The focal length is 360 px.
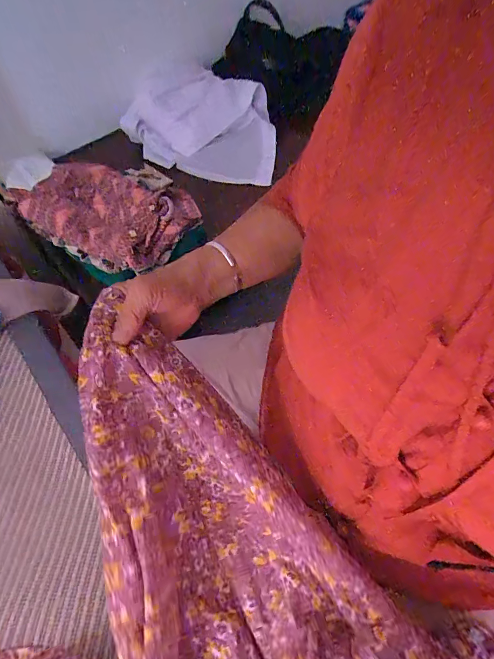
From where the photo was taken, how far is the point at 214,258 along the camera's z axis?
0.40 meters

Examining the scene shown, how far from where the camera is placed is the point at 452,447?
20.7cm

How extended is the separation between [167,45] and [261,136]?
0.987 ft

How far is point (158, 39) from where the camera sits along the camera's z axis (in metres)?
0.49

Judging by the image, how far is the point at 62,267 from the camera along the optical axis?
58.9 centimetres

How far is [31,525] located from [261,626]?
0.876ft

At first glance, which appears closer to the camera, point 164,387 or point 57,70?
point 164,387

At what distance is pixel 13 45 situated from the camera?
1.517 feet

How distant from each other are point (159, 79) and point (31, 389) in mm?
530

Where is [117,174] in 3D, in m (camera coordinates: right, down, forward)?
(-0.235, -0.281, 0.657)

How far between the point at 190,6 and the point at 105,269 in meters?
0.39

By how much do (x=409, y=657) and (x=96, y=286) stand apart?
23.42 inches

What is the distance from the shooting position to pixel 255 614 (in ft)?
1.13

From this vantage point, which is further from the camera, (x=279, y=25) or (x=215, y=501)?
(x=279, y=25)

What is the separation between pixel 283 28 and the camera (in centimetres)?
72.1

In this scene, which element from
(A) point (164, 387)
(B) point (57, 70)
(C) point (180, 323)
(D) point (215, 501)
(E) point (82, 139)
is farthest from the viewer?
(E) point (82, 139)

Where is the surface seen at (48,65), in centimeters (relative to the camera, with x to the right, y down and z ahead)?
(-28.0, -37.2, 51.3)

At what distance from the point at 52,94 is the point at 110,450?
0.59 m

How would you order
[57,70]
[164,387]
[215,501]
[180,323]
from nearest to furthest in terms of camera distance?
1. [164,387]
2. [215,501]
3. [180,323]
4. [57,70]

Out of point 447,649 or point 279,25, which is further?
point 279,25

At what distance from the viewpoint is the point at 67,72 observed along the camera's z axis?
511mm

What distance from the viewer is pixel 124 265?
54.4 cm

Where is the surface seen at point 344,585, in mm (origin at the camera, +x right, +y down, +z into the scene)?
(78, 205, 291)
